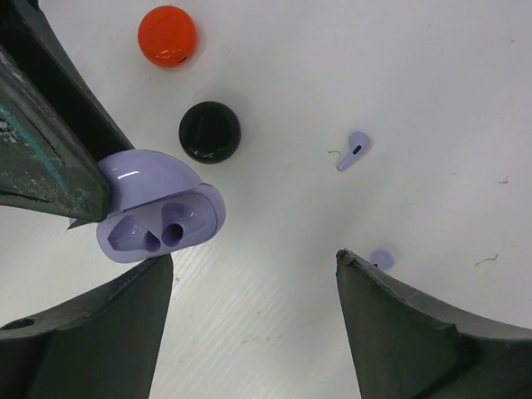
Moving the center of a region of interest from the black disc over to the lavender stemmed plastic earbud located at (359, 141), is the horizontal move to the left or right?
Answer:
Right.
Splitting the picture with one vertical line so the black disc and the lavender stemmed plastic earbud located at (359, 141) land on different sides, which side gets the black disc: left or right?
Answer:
Left.
